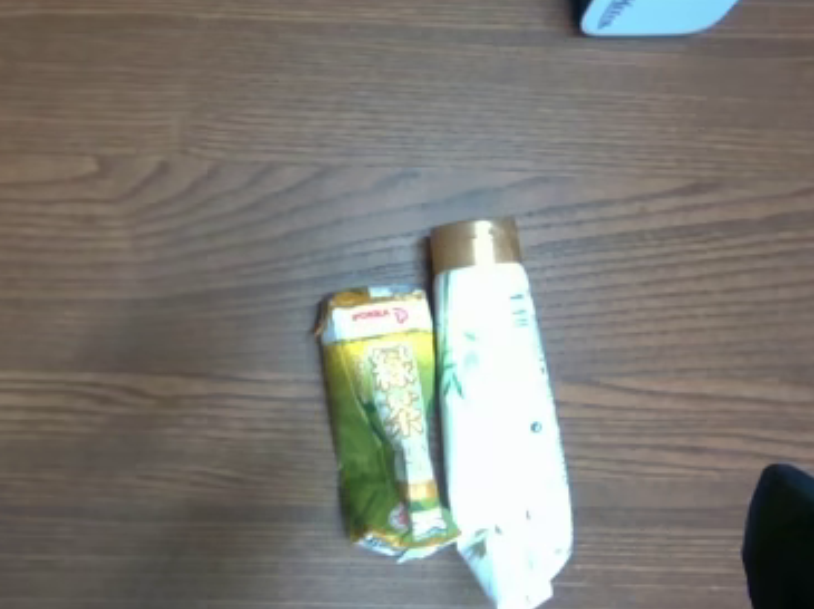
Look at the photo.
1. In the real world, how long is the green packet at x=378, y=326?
136mm
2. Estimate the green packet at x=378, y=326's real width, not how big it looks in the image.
55mm
